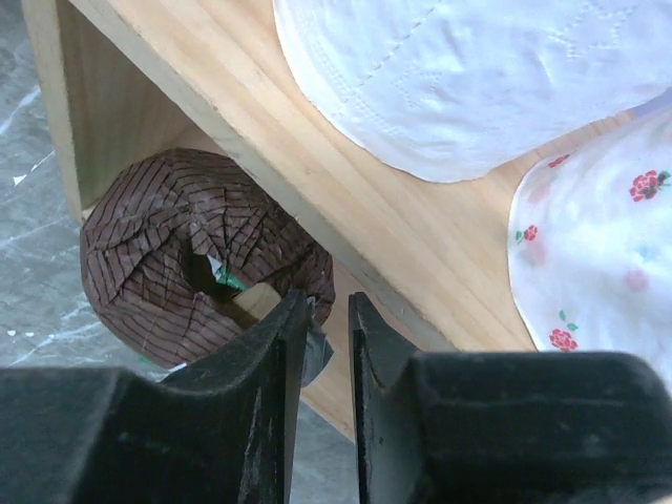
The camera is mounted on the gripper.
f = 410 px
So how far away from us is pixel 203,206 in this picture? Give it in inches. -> 5.8
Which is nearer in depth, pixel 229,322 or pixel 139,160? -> pixel 229,322
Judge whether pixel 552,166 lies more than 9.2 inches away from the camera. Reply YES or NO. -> NO
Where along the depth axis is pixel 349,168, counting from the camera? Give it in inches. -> 5.1
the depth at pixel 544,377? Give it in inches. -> 1.3
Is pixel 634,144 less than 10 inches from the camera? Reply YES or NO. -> YES
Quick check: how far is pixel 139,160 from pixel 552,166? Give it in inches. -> 10.2
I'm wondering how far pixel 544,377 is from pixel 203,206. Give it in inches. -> 5.3
